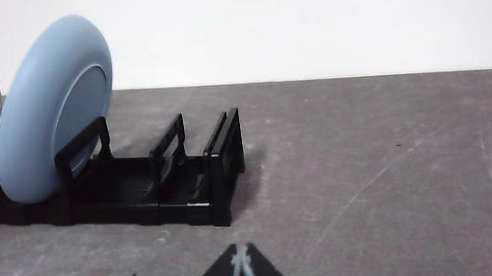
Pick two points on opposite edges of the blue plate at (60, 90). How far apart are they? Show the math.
Real size ≈ 17.7 cm
Edges: (2, 187), (99, 32)
Size in the image = √((99 - 2)² + (187 - 32)²) = 183 px
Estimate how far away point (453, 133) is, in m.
0.520
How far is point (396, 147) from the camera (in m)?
0.504
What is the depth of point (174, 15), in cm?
76.9
